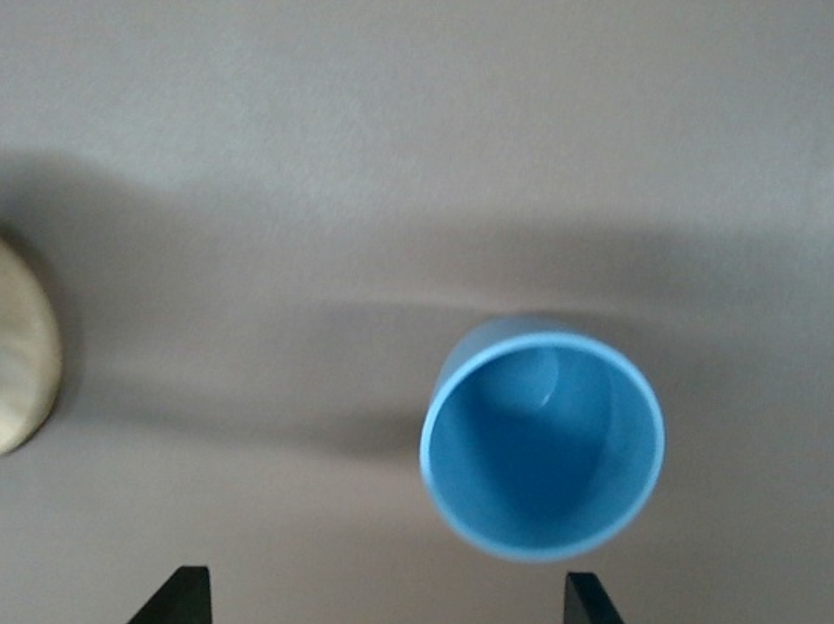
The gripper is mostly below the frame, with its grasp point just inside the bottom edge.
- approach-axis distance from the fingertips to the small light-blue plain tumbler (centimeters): 12
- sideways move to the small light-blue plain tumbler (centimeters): right by 7
